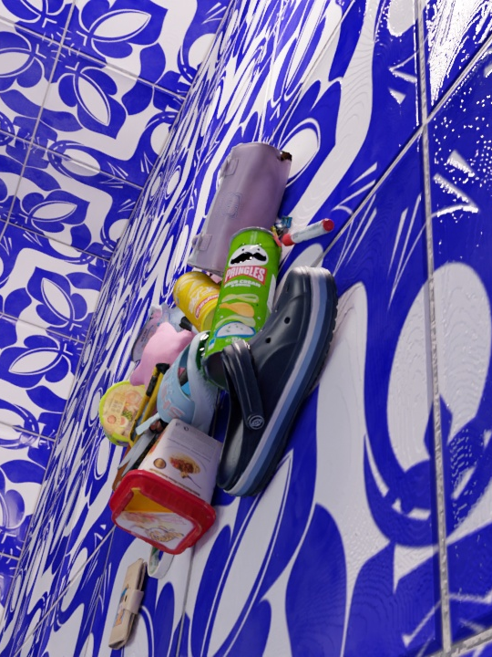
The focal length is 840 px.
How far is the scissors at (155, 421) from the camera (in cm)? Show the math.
Edges: (170, 368), (131, 470)
Physical size across the line of sight ~ 16.0 cm
Size in the image = sqrt((170 - 131)**2 + (470 - 368)**2) = 109 px
Depth = focal length * physical size / size in the image = 840 * 16.0 / 109 = 123.3 cm
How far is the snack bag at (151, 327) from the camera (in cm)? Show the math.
Edges: (130, 360), (189, 323)
Physical size across the line of sight ~ 12.2 cm
Size in the image = sqrt((189 - 130)**2 + (360 - 323)**2) = 70 px
Depth = focal length * physical size / size in the image = 840 * 12.2 / 70 = 146.4 cm
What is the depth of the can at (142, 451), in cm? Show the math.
Edges: (160, 418), (114, 490)
Physical size across the line of sight ~ 14.0 cm
Size in the image = sqrt((160 - 114)**2 + (490 - 418)**2) = 85 px
Depth = focal length * physical size / size in the image = 840 * 14.0 / 85 = 138.4 cm
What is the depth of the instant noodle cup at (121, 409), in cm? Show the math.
Edges: (128, 381), (109, 441)
Physical size across the line of sight ~ 11.5 cm
Size in the image = sqrt((128 - 109)**2 + (441 - 381)**2) = 63 px
Depth = focal length * physical size / size in the image = 840 * 11.5 / 63 = 153.3 cm
